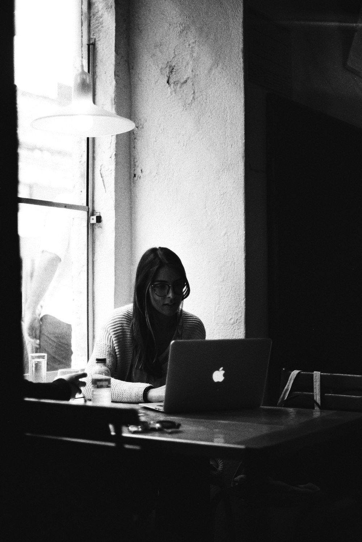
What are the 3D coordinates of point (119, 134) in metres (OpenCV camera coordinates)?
(-0.37, -0.82, 3.67)

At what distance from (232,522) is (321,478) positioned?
1.35ft

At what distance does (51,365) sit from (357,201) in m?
2.13

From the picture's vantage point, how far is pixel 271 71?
131 inches

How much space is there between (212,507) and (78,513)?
0.86m

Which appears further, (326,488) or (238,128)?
(238,128)

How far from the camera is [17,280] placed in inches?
49.4

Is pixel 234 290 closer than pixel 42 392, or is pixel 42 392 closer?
pixel 42 392

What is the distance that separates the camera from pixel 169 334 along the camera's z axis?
296 cm

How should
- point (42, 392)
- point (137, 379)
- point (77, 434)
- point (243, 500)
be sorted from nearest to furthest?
point (77, 434)
point (42, 392)
point (243, 500)
point (137, 379)

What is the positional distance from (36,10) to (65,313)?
1.74 meters

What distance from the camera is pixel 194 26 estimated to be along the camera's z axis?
3.39m

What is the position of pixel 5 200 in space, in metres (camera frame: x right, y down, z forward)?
(-0.36, -0.15, 1.26)

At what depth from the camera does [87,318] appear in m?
3.68

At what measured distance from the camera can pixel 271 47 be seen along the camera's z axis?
3.31 meters

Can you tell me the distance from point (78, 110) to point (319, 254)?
1.62m

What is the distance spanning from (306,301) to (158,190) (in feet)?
3.49

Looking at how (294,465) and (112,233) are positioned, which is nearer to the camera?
(294,465)

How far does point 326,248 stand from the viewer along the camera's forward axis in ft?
11.8

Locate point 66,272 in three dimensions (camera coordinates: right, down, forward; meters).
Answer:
(-0.68, 0.01, 3.62)

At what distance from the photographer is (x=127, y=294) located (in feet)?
12.1

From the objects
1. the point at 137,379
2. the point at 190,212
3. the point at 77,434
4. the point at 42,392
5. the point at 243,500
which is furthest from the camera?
the point at 190,212

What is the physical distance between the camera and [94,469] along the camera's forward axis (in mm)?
1633
